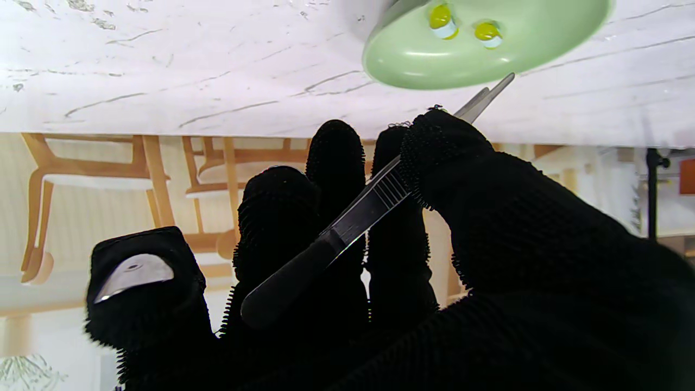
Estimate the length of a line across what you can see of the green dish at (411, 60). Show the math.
Physical size: about 9.8 cm
Opposite edges: (366, 44), (579, 44)
Apparent size = 579 - 366 = 213 px
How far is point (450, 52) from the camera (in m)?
0.16
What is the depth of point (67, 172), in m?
0.38
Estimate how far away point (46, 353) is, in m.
0.39
